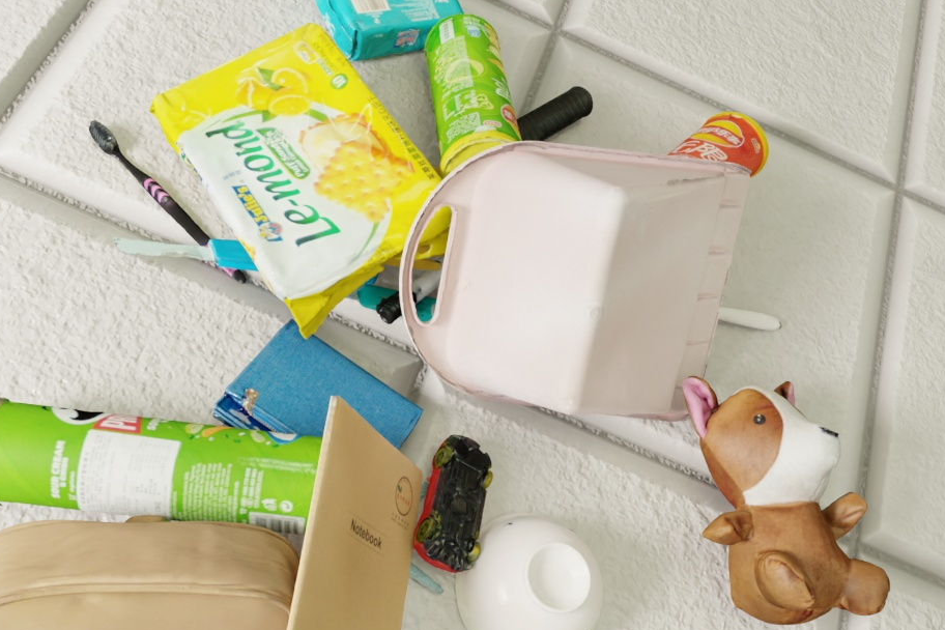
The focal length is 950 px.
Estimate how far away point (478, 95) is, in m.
0.783
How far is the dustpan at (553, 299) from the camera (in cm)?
75.3
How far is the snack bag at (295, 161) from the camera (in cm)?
75.6
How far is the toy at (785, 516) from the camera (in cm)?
75.5
